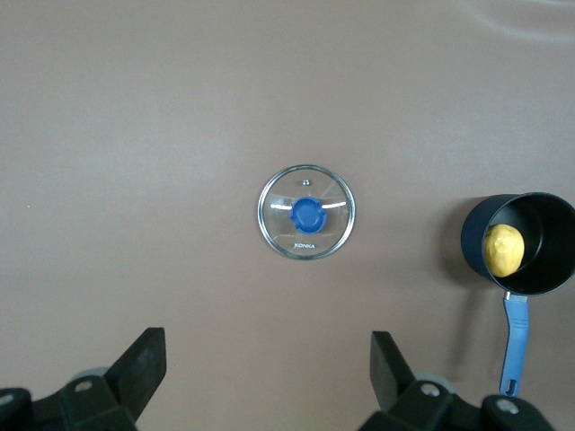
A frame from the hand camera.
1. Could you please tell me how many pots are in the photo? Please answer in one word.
One
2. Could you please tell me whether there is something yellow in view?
Yes, there is.
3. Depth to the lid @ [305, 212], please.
569 millimetres
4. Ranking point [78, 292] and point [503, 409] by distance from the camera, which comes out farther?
Point [78, 292]
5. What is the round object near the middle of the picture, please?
It is a clear glass lid with a blue knob.
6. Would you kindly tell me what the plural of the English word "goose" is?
It is "geese".
